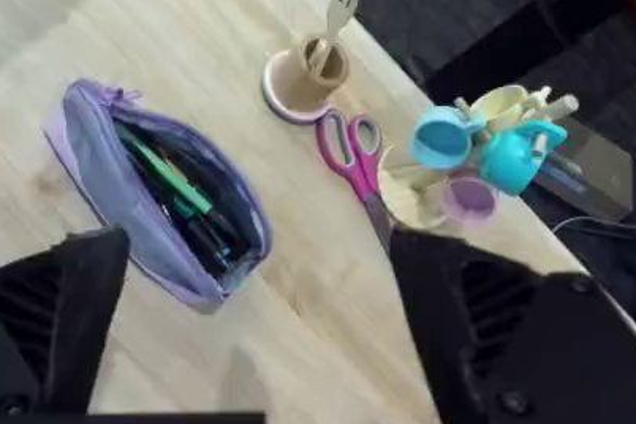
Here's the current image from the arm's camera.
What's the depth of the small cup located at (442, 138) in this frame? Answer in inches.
21.7
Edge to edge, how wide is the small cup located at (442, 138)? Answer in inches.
2.0
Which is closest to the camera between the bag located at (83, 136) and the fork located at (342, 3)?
bag
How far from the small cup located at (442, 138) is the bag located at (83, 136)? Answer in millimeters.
328
